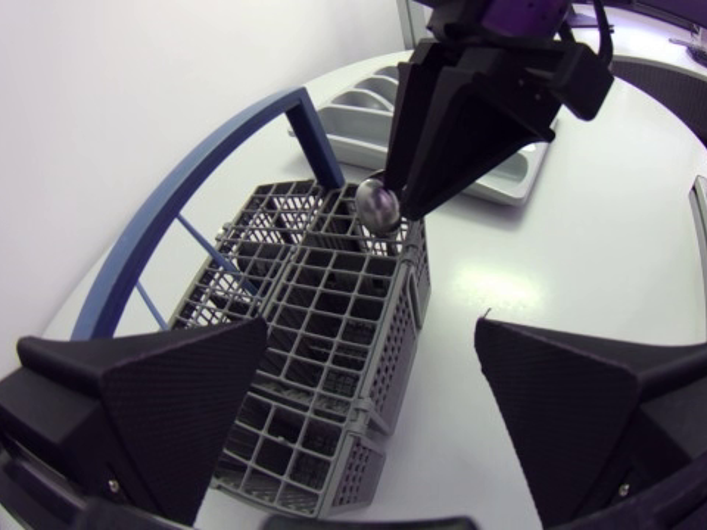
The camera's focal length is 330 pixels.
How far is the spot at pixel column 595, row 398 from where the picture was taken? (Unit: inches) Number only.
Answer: 1.8
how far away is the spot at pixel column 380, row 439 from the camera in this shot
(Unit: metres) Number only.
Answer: 0.208
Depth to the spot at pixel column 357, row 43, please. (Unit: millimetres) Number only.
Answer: 934
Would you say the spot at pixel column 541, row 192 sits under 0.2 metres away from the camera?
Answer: No
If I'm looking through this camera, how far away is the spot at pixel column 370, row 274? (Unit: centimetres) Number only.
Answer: 19.3
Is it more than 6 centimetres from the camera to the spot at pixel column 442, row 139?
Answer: Yes
